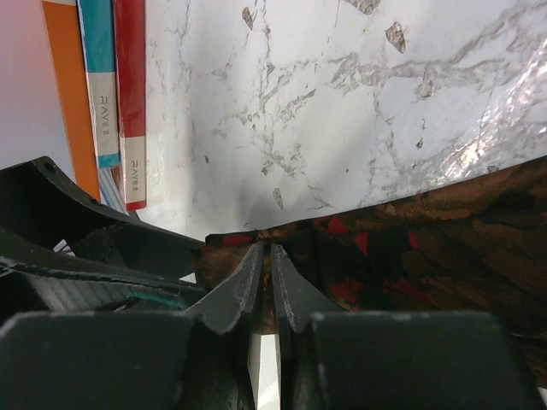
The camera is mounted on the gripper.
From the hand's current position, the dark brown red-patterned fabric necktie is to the right.
